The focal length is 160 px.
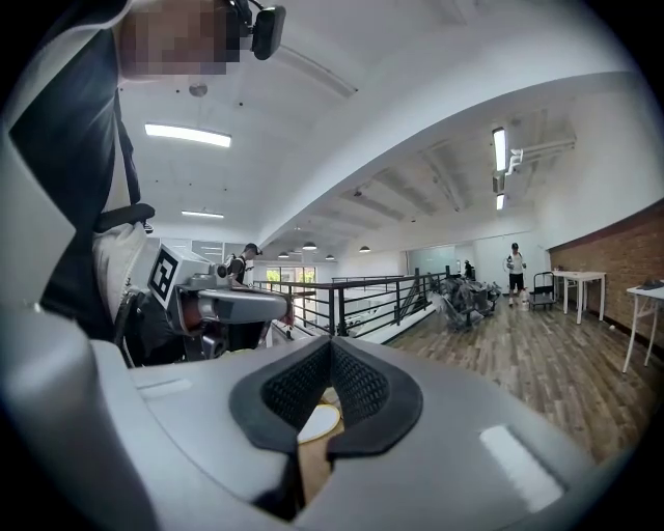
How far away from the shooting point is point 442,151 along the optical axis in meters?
2.364

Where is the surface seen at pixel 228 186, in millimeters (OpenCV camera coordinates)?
(-2999, -2089, 3776)

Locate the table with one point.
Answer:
(312, 464)

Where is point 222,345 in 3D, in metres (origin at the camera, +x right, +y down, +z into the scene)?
(-0.144, 0.114, 0.163)

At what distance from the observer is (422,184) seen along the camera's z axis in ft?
12.262

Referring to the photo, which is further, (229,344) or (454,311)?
(454,311)

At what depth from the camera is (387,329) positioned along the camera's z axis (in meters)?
2.579

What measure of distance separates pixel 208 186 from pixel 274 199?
2135 millimetres

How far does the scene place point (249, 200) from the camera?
4.731 meters

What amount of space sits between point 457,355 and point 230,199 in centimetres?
675.6

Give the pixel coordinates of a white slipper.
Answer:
(320, 424)

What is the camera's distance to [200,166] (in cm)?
273.5

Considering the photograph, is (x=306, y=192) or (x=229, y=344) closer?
(x=229, y=344)

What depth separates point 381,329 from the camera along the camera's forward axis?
8.434ft

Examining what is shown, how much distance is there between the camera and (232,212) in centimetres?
485.1

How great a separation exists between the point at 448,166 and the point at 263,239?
5.249 meters

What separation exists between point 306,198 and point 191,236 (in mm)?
4617

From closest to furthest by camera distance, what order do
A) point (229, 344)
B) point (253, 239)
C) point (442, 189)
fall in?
point (229, 344) → point (442, 189) → point (253, 239)

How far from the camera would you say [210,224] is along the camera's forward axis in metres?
4.450
